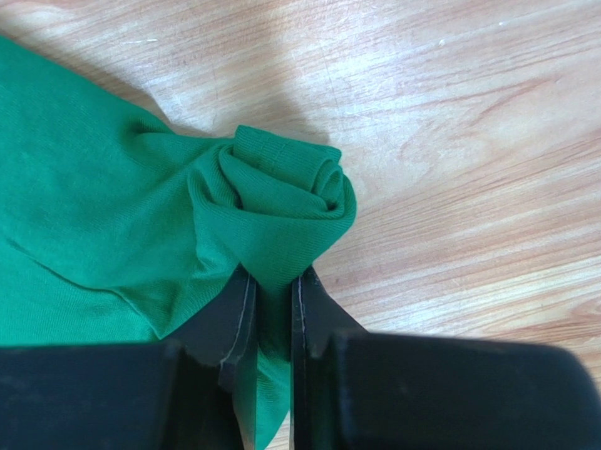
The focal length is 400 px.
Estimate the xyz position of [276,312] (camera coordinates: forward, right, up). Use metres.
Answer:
(0.126, -0.008, -0.027)

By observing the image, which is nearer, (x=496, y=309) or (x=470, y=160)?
(x=470, y=160)

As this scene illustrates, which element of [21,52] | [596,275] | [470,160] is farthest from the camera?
[596,275]

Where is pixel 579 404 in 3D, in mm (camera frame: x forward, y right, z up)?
(32, 21, -14)

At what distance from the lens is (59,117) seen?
0.421 ft

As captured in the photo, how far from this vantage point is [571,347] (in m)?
0.206

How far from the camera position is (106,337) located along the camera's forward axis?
171 millimetres

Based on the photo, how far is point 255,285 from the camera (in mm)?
122

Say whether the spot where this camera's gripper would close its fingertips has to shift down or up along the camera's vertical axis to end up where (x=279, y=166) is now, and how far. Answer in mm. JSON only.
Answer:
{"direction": "up", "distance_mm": 36}

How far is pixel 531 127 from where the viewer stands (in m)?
0.151

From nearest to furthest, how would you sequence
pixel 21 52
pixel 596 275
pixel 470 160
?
pixel 21 52
pixel 470 160
pixel 596 275

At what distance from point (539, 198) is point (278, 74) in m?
0.113

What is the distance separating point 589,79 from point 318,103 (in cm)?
9.3

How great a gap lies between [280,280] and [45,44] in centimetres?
11.0

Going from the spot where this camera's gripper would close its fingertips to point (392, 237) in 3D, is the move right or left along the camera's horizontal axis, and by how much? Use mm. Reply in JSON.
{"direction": "right", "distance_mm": 49}

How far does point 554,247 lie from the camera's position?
177 mm

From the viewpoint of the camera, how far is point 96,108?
0.129 metres

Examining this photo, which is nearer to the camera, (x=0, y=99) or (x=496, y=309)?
(x=0, y=99)

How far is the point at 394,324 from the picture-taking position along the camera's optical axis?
19.3cm

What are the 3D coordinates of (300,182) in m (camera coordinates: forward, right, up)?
(0.134, 0.000, 0.014)

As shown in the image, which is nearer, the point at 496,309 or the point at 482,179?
the point at 482,179

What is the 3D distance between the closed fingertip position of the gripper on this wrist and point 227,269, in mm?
16

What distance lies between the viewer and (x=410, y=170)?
0.157 metres

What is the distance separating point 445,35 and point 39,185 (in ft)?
0.487

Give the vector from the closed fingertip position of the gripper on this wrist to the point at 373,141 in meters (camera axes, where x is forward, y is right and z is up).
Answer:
(0.001, 0.038, 0.047)

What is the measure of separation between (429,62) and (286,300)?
93 millimetres

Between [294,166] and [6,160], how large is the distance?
0.330 feet
